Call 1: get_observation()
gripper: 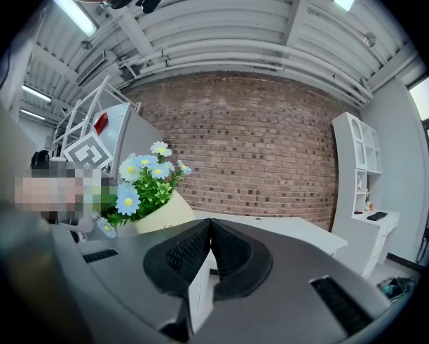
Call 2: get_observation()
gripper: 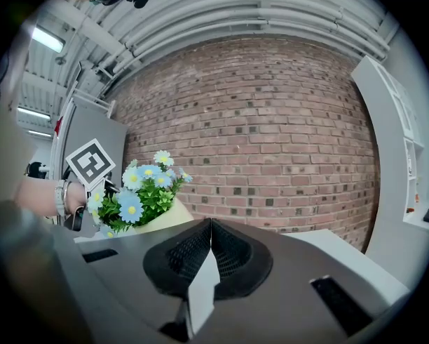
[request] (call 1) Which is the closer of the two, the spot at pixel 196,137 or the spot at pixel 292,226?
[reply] spot at pixel 292,226
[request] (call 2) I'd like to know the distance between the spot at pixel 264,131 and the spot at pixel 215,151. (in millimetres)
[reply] 311
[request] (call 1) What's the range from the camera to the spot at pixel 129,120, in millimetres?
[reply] 570
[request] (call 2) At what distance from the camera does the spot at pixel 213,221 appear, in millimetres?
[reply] 104
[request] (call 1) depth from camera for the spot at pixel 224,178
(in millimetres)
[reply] 1030
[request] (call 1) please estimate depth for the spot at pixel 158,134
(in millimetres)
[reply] 980
